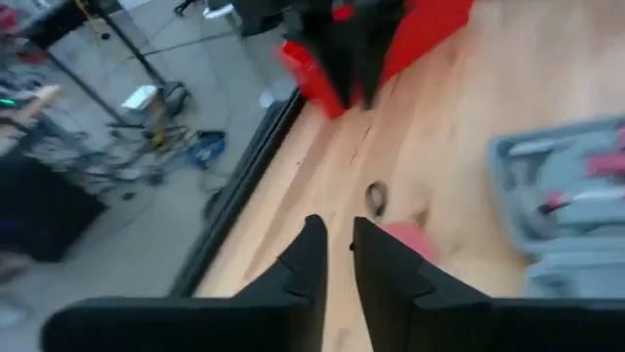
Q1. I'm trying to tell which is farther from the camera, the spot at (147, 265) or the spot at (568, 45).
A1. the spot at (147, 265)

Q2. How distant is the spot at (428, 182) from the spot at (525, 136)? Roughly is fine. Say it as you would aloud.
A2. ten centimetres

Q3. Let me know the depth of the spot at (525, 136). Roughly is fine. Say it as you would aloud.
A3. twenty-nine centimetres

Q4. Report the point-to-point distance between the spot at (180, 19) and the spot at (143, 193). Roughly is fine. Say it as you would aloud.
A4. three hundred fifty-three centimetres

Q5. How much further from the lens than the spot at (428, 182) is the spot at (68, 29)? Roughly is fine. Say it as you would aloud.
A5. one hundred eighty-three centimetres

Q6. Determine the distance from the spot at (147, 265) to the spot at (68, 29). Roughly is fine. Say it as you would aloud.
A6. one hundred seventy-eight centimetres

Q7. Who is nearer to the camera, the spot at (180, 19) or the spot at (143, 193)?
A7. the spot at (143, 193)

